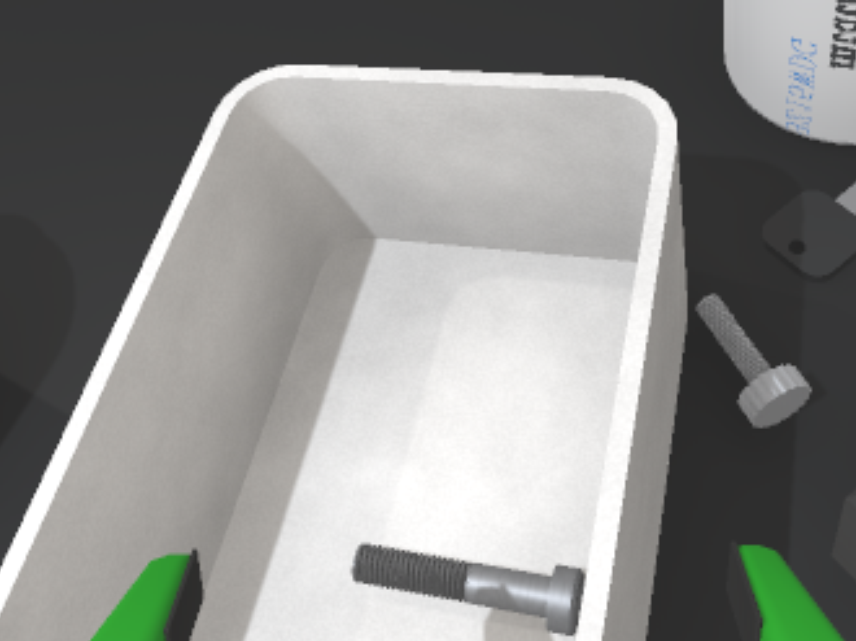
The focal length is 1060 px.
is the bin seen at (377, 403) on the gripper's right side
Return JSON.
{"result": false}
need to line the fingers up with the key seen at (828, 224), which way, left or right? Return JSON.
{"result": "right"}
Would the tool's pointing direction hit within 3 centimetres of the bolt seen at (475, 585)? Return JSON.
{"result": false}
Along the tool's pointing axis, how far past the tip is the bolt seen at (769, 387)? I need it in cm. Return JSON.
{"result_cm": 7.4}
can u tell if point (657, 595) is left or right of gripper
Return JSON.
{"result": "right"}
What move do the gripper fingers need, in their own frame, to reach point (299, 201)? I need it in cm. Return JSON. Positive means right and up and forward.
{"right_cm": -4.0, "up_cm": 0.2, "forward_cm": 12.3}
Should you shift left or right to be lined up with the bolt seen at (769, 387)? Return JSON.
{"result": "right"}
